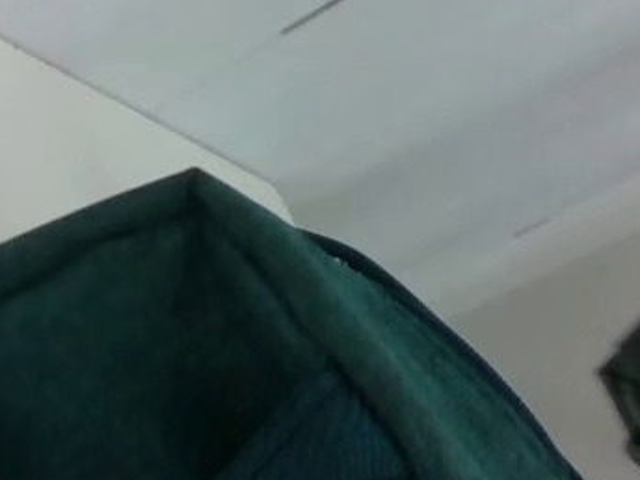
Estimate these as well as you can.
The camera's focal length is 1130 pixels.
I need to know which is nearer the camera, the surface at x=374, y=0 or the surface at x=633, y=209. Answer: the surface at x=374, y=0
Which is nearer to the camera, would you say: the surface at x=480, y=188 or the surface at x=142, y=134? Answer: the surface at x=142, y=134
For this image, determine the depth of the surface at x=577, y=348. Answer: about 1.59 meters
The surface at x=488, y=309 — depth? Answer: about 1.62 meters
Tell me the distance from the camera to the surface at x=533, y=382. Answer: about 1.60 meters
